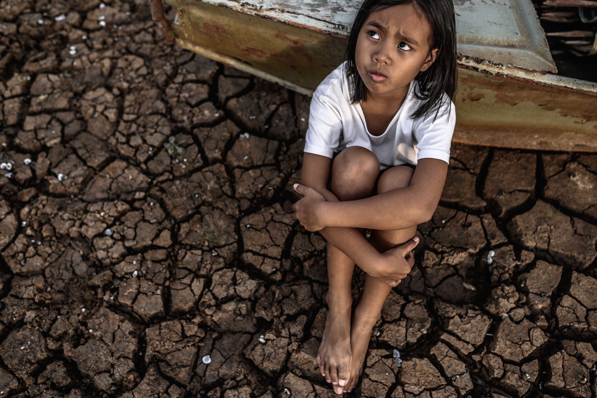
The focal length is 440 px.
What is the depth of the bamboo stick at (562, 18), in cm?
233.8
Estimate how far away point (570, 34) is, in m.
2.25
